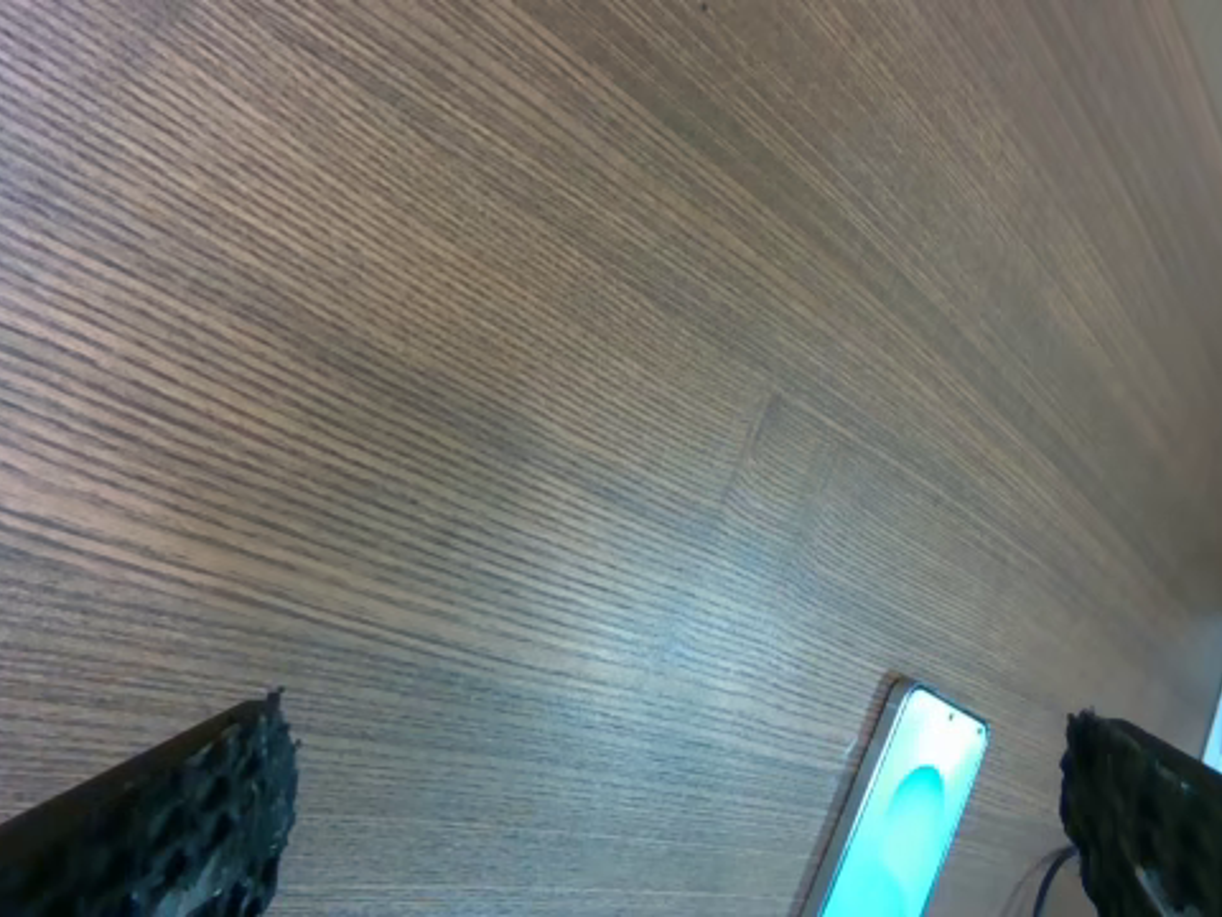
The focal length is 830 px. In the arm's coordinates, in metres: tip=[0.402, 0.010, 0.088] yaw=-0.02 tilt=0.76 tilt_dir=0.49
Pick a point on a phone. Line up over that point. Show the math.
Phone: pixel (930, 742)
Going straight down, the gripper lands at: (376, 573)
Offset right in the picture ~ 0.205 m
Offset up in the picture ~ -0.096 m
Picture right, in the arm's axes = (cos(yaw), sin(yaw)) = (cos(-0.02), sin(-0.02)) = (1.000, -0.020)
Picture up, in the arm's axes = (-sin(yaw), cos(yaw)) = (0.020, 1.000)
Move = offset right * picture right + offset up * picture up = 0.205 * (1.000, -0.020) + (-0.096) * (0.020, 1.000) = (0.203, -0.100) m
Goal = tip + move = (0.402, 0.010) + (0.203, -0.100) = (0.605, -0.090) m
Distance to move = sqrt(0.203**2 + (-0.100)**2) = 0.226 m
Lined up before moving (within 0.02 m)? 0.226 >= 0.02, so no
